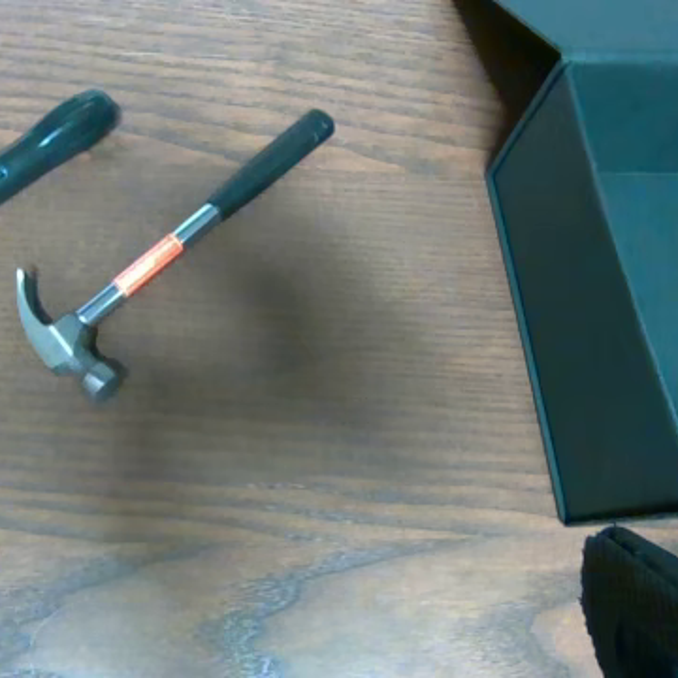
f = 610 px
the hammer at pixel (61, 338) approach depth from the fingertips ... 0.158 metres.
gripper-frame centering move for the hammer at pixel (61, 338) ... Left 0.094 metres / down 0.039 metres.
